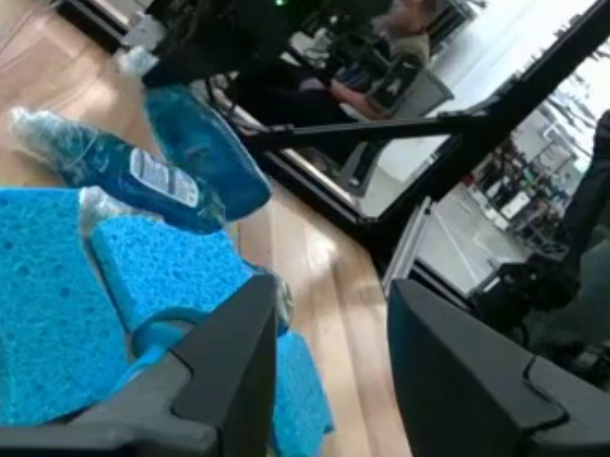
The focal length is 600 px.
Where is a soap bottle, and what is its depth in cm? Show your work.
Position in the image: (200, 143)
Opposite edges: (183, 168), (226, 125)
Size in the image = √((226 - 183)² + (168 - 125)²) = 61 px
Actual size ≈ 5.1 cm
Distance = focal length × actual size / size in the image = 600 × 5.1 / 61 = 50.2 cm
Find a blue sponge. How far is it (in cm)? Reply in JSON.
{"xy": [28, 291], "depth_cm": 26.1}
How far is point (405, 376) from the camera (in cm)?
9.4
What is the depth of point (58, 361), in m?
0.26
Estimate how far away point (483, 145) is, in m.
0.81
